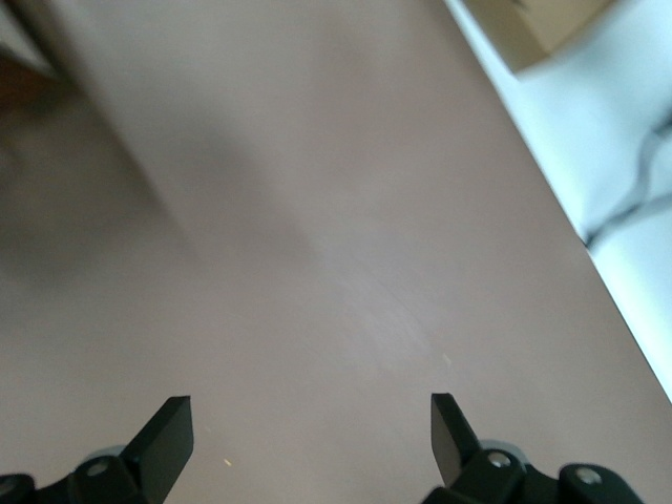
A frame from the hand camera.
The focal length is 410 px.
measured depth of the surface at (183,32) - 40.5 cm
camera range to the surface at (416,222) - 45.3 cm
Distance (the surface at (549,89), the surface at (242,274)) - 40.1 cm
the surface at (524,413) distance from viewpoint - 49.2 cm
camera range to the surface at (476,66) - 44.4 cm
